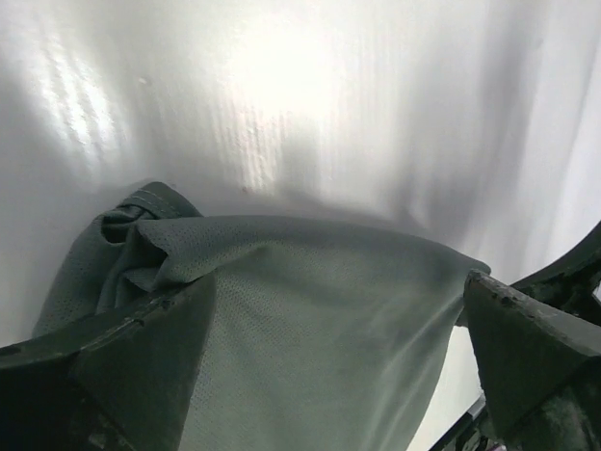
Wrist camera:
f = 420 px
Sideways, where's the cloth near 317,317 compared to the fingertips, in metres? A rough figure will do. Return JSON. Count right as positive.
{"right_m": -0.01}
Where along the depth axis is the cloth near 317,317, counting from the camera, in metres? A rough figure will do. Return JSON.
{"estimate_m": 0.19}
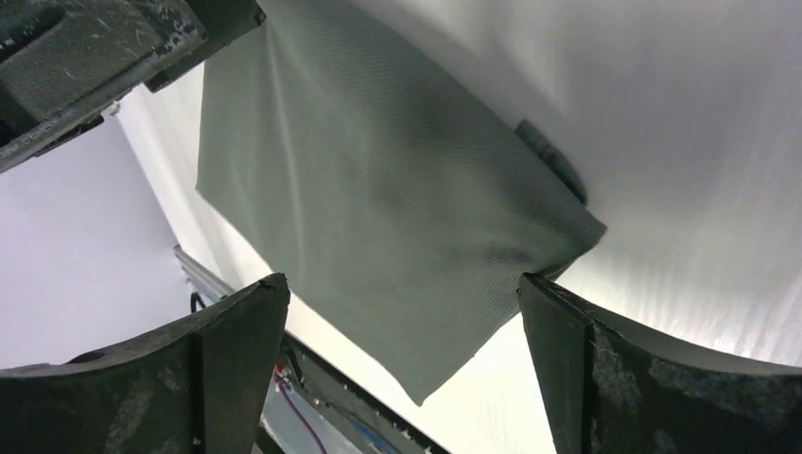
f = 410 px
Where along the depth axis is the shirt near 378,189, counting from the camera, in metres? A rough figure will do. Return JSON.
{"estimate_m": 0.20}
